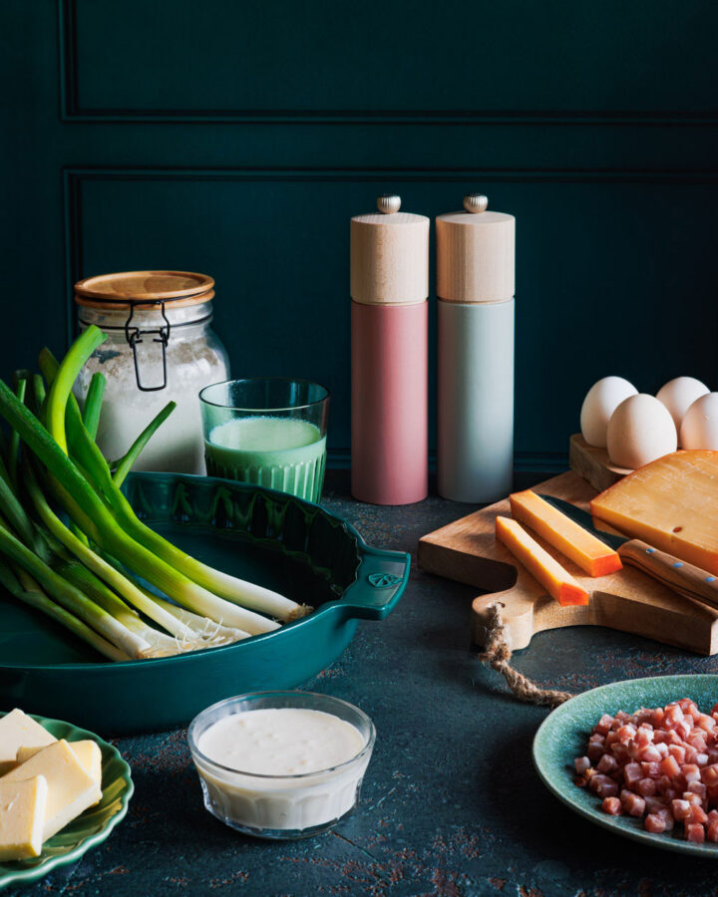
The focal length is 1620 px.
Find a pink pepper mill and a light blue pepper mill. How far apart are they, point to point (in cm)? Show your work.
Pink pepper mill: at (390, 354), depth ≈ 115.7 cm
Light blue pepper mill: at (475, 352), depth ≈ 115.9 cm
Offset in the image plane ≈ 6.1 cm
Depth offset = 115.9 - 115.7 = 0.2 cm
Distance = √(offset in the image plane² + depth offset²) = √(6.1² + 0.2²) = 6.1 cm
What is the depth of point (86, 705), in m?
0.857
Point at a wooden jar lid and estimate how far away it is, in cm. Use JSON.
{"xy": [145, 288], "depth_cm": 116.8}
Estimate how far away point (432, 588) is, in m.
1.051
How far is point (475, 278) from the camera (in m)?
1.146
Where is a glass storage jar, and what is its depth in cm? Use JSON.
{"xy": [153, 361], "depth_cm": 113.5}
